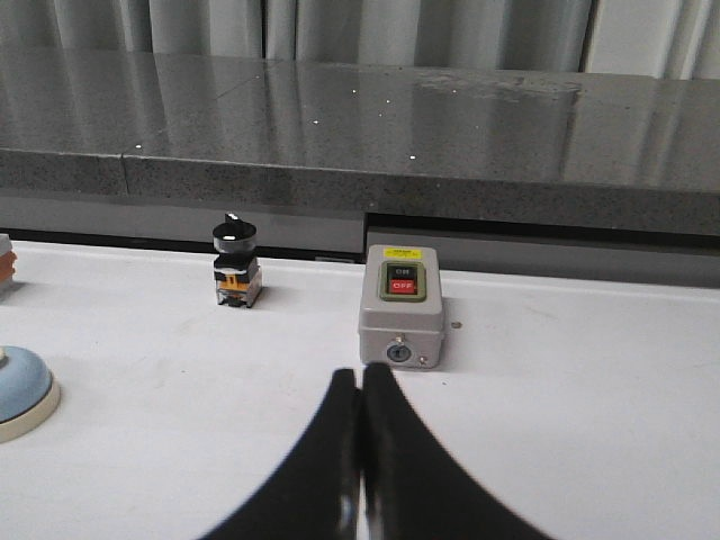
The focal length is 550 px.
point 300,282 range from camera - 19.0 in
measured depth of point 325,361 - 15.1 in
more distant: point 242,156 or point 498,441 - Point 242,156
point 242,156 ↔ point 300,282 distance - 5.0 in
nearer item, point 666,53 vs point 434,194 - Point 434,194
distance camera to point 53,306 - 17.6 in
